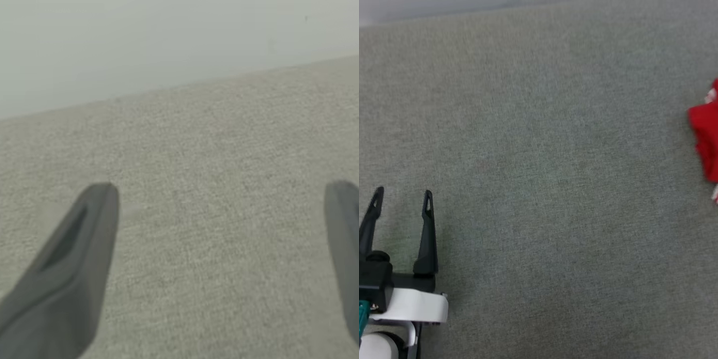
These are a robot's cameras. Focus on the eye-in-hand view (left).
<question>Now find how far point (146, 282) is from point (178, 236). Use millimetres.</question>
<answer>Roughly 27 millimetres</answer>
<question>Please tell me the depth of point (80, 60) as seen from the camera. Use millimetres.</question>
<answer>Roughly 535 millimetres</answer>
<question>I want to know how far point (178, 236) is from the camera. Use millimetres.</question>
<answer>Roughly 223 millimetres</answer>
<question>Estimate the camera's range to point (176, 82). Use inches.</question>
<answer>Roughly 22.1 inches</answer>
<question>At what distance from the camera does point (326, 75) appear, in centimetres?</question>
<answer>Roughly 35.2 centimetres</answer>
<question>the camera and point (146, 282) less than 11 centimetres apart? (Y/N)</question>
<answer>N</answer>
